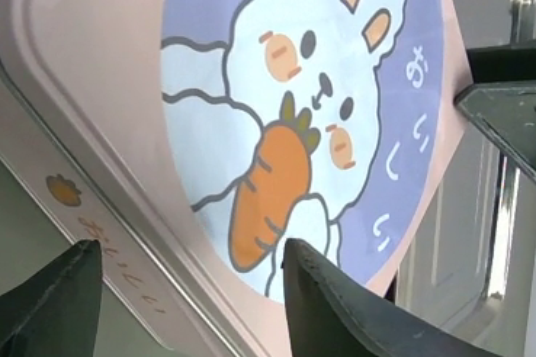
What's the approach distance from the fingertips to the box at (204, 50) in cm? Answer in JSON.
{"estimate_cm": 3.7}
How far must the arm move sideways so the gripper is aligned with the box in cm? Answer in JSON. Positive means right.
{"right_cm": 0.3}
